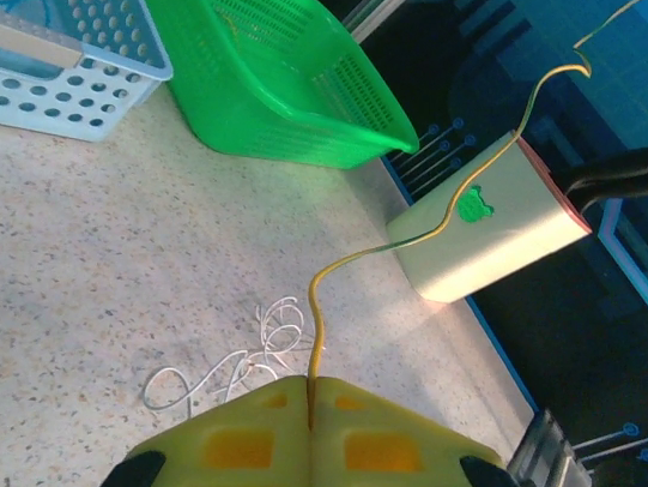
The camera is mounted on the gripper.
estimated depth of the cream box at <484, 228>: 55.7 centimetres.
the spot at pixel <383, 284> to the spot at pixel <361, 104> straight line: 28.5 centimetres.
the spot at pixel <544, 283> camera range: 72.8 centimetres.
